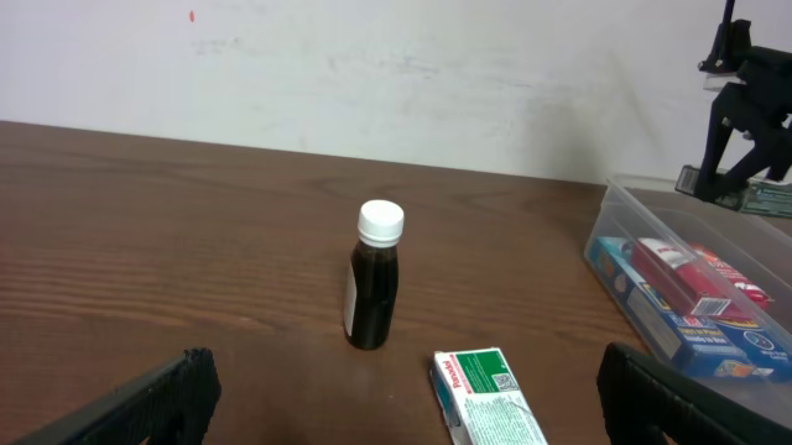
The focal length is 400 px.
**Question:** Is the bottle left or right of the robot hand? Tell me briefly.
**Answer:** Confirmed: left.

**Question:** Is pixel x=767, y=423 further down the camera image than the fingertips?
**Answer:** Yes.

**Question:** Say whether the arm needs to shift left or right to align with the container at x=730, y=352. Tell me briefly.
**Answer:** Right!

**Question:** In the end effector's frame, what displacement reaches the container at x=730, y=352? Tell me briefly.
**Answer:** You'd move 26 centimetres right, 16 centimetres down and 17 centimetres forward.

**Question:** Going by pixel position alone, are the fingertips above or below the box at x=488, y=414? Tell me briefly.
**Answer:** The fingertips appear above the box at x=488, y=414 in the 2D image.

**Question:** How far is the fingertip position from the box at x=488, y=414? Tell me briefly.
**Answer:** I estimate 18 centimetres.

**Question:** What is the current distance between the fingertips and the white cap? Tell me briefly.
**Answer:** Estimated at 17 centimetres.

